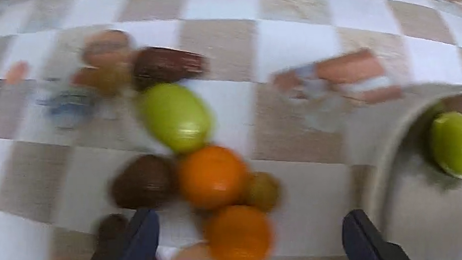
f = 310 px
> Hey, how would you shift the green fruit at <174, 114> so it ends up where the small orange at <238, 233> is? Use the camera's left/right, up/down and forward/back. I need it in centimetres.
3.8 to the right / 6.1 down / 2.9 back
> if the fingers only open to 2 cm, is the green fruit at <174, 114> too wide for them? Answer yes or no.
Yes
